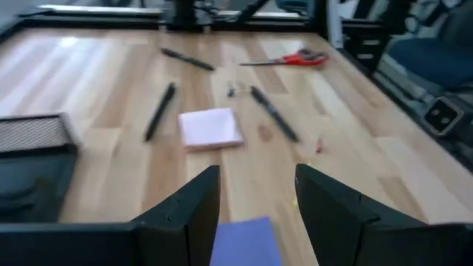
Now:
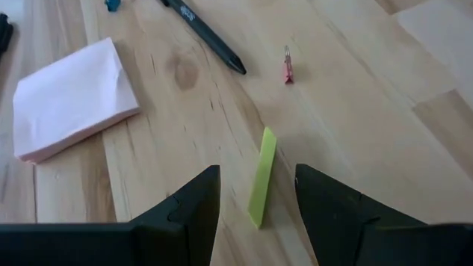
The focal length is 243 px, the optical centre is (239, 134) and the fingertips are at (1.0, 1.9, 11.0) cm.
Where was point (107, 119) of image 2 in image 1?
[227, 142]
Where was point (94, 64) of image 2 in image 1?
[221, 117]
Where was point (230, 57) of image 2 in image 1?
[290, 133]
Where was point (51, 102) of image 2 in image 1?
[200, 127]
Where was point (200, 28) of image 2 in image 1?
[277, 117]
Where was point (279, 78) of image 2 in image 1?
[313, 149]
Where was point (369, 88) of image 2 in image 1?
[357, 165]
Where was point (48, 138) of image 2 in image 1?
[198, 141]
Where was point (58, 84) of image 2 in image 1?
[202, 121]
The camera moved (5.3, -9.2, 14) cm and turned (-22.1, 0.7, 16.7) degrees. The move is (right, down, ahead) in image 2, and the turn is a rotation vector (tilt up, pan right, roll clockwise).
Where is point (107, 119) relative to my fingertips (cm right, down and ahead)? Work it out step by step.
Match in image 1: (227, 142)
Lens distortion: small
Without the rotation = (227, 142) rotated by (22.1, -0.7, -16.7) degrees = (212, 50)
Shift in x = 212 - 107 = 105 px
Pixels from centre = 212 - 239 = -27 px
Depth = (focal length * move right - pixels from centre * move ahead) / shift = (243 * 5.3 - (-27) * 14) / 105 = (1287.9 - (-378)) / 105 = 1665.9 / 105 = 15.9 cm
Right of the camera = (x - centre x) * depth / focal length = (107 - 239) * 15.9 / 243 = -8.6 cm
Down from the camera = (y - centre y) * depth / focal length = (119 - 134) * 15.9 / 243 = -1.0 cm
From the fingertips = (right, down, depth) - fingertips = (-8.6, -1.0, 15.9) - (1.0, 1.9, 11.0) = (-9.6, -2.9, 4.9) cm
Between the fingers? no
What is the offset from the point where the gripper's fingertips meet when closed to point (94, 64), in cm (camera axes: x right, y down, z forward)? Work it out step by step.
Match in image 1: (221, 117)
Lens distortion: small
Without the rotation = (221, 117) rotated by (22.1, -0.7, -16.7) degrees = (197, 24)
Shift in x = 197 - 94 = 103 px
Pixels from centre = 197 - 239 = -42 px
Depth = (focal length * move right - pixels from centre * move ahead) / shift = (243 * 5.3 - (-42) * 14) / 103 = (1287.9 - (-588)) / 103 = 1875.9 / 103 = 18.2 cm
Right of the camera = (x - centre x) * depth / focal length = (94 - 239) * 18.2 / 243 = -10.9 cm
Down from the camera = (y - centre y) * depth / focal length = (64 - 134) * 18.2 / 243 = -5.2 cm
From the fingertips = (right, down, depth) - fingertips = (-10.9, -5.2, 18.2) - (1.0, 1.9, 11.0) = (-11.9, -7.1, 7.2) cm
Between the fingers? no
